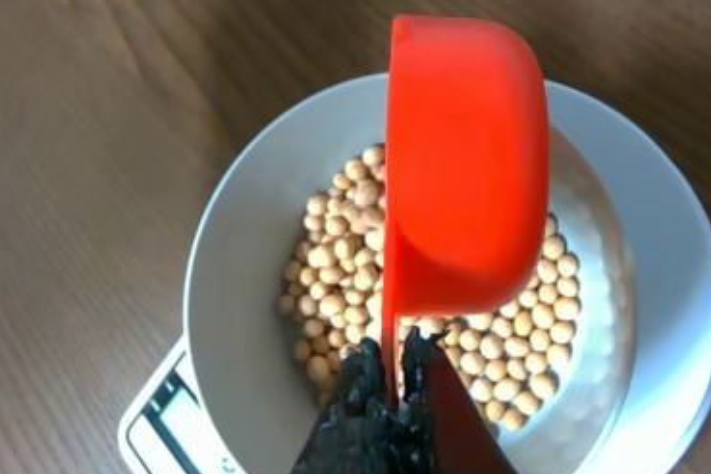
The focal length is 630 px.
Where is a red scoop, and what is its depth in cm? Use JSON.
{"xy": [469, 164], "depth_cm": 9.9}
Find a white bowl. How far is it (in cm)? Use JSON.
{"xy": [230, 251], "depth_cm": 18.9}
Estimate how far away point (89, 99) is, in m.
0.322
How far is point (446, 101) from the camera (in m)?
0.102
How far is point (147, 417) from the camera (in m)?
0.250
